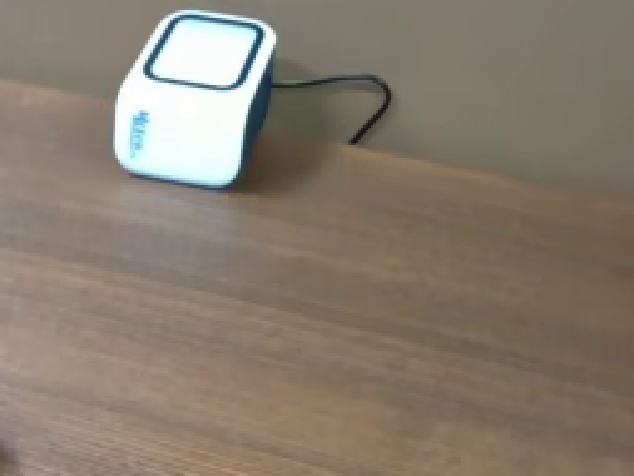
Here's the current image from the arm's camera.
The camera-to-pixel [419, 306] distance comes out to 0.46 meters.
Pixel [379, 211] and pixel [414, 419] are 0.20 meters apart.
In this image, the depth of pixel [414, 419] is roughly 0.38 meters.
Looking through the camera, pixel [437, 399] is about 0.40 meters away.
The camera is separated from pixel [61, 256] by 0.47 meters.
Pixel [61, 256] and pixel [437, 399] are 0.23 meters apart.
